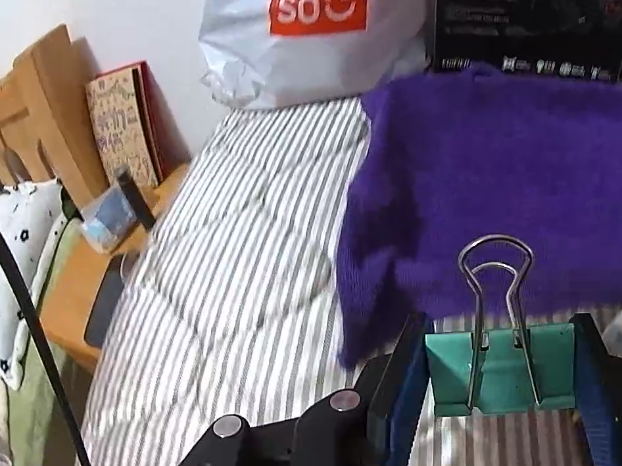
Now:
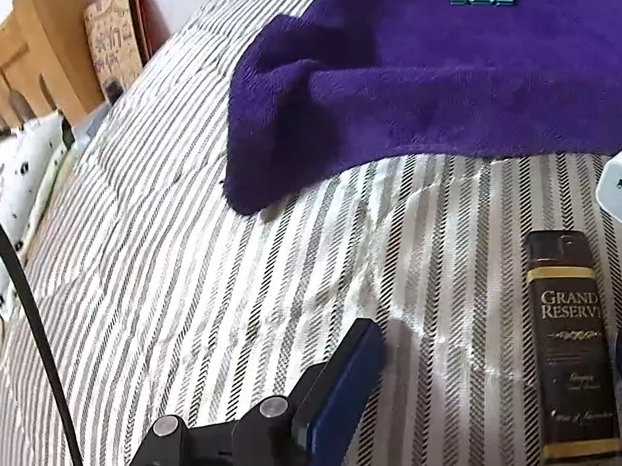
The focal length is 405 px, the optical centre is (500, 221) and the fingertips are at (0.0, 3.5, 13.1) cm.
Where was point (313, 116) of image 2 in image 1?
[397, 297]
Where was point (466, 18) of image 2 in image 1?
[488, 175]
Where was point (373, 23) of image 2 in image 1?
[411, 181]
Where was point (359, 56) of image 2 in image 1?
[410, 222]
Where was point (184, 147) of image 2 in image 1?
[259, 291]
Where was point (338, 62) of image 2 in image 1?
[401, 238]
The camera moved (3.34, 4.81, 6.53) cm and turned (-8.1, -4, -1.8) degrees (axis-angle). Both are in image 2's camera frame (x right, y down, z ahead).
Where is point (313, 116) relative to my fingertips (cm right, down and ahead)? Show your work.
In image 1: (397, 297)
Lens distortion: too large to triangulate
Depth by eye: about 13.8 cm
Right of the camera: about -7.1 cm
Down from the camera: about -4.0 cm
From the fingertips = (right, down, depth) - fingertips = (-7.1, -4.0, 13.8) - (0.0, 3.5, 13.1) = (-7.1, -7.5, 0.7) cm
Would closing now pinch that exact spot? no
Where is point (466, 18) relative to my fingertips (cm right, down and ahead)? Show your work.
In image 1: (488, 175)
Lens distortion: too large to triangulate
Depth by eye: about 22.5 cm
Right of the camera: about -2.1 cm
Down from the camera: about -12.4 cm
From the fingertips = (right, down, depth) - fingertips = (-2.1, -12.4, 22.5) - (0.0, 3.5, 13.1) = (-2.1, -15.9, 9.4) cm
Would closing now pinch that exact spot? no
